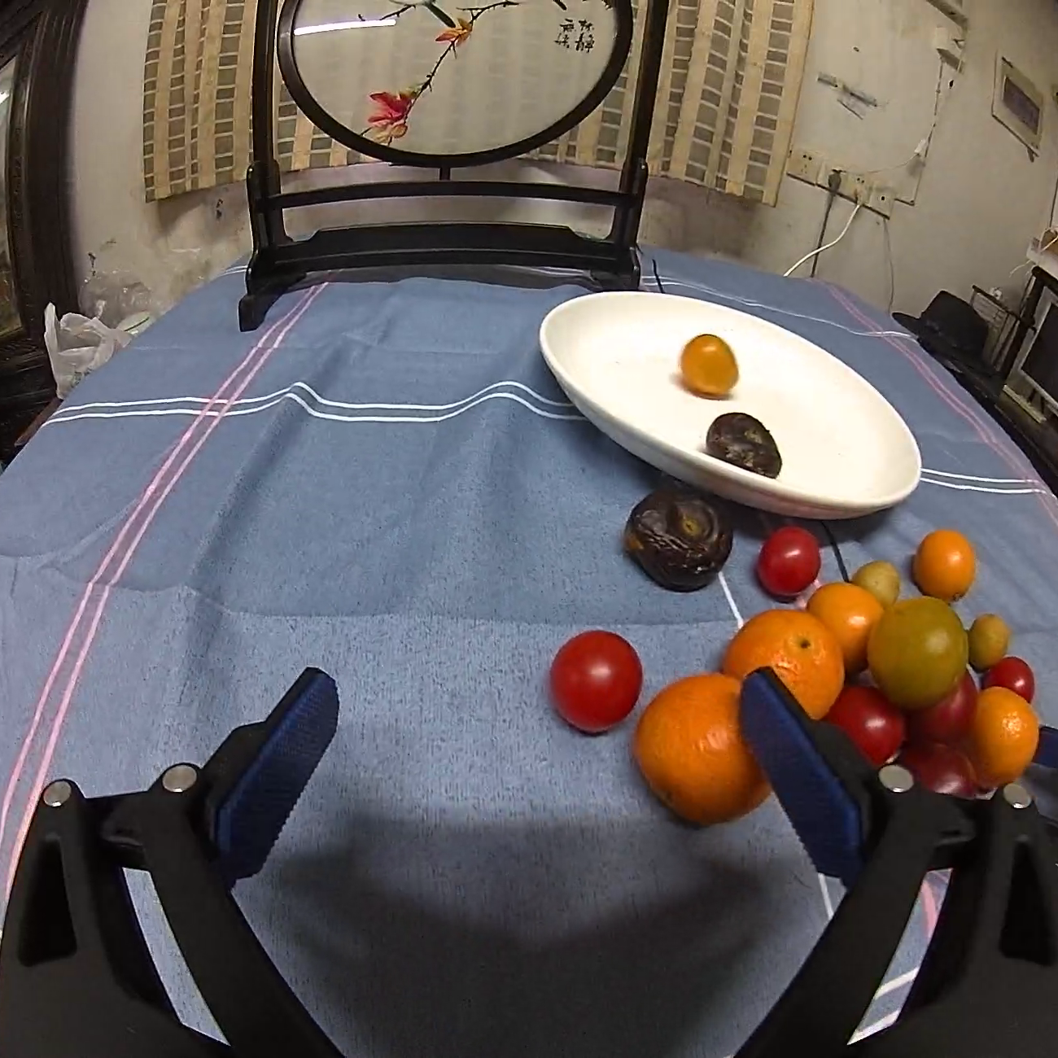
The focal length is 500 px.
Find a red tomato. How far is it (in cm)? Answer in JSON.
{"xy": [595, 679], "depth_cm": 14.1}
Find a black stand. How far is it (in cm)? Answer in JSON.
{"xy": [447, 244], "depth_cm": 39.8}
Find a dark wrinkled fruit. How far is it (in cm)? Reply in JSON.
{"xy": [744, 443], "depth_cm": 22.6}
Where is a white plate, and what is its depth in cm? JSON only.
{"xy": [829, 500], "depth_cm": 19.2}
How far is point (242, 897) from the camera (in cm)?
9.7
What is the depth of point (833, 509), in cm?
19.8
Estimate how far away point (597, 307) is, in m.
0.334
